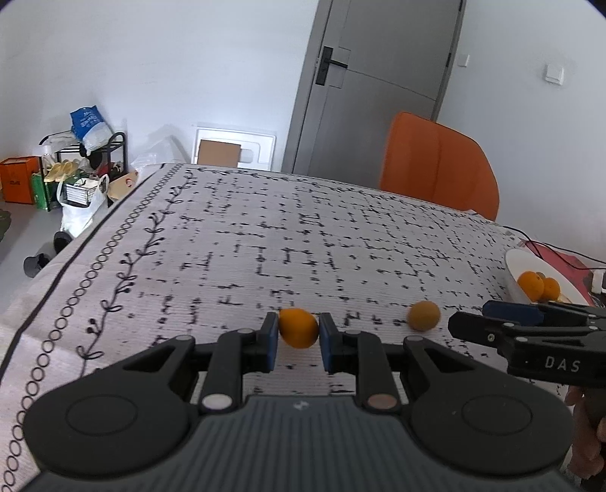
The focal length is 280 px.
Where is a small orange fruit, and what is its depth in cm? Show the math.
Location: (297, 325)
Edge pixels: (298, 308), (298, 348)
Apparent size = 348 - 308 = 40 px
Real size ≈ 2.0 cm
Depth = focal length × real size / apparent size = 280 × 2.0 / 40 = 14.0 cm
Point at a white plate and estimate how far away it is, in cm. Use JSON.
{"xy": [518, 260], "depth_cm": 31.1}
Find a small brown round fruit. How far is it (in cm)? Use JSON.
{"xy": [424, 315], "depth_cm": 20.7}
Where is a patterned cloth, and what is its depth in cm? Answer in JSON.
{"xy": [205, 250], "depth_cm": 24.0}
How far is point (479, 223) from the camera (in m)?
0.477
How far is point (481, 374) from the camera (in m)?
0.063
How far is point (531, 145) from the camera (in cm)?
81.1
